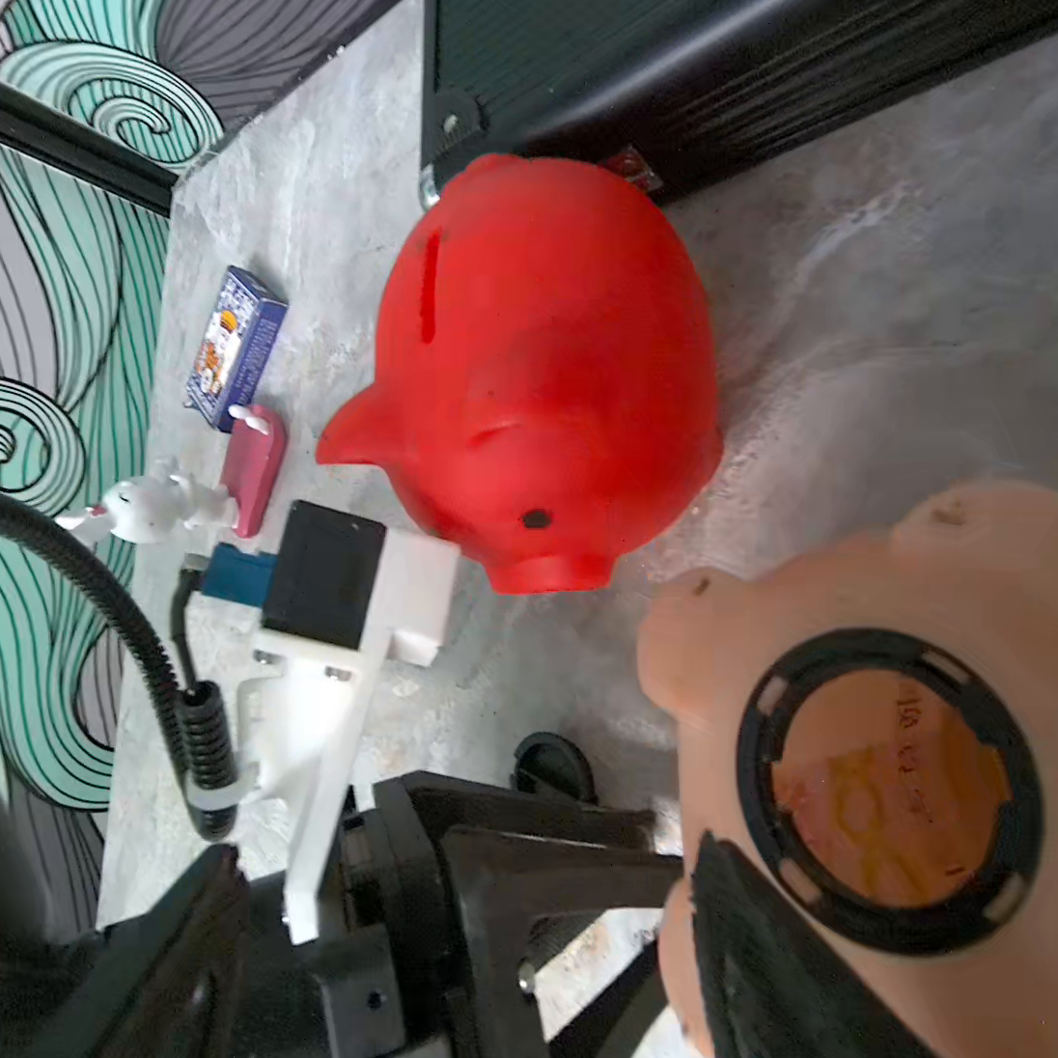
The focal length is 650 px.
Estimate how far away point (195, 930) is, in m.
0.084
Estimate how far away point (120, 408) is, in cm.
61.3
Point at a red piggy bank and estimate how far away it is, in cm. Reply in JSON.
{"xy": [535, 420], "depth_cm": 15.1}
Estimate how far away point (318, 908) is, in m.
0.138
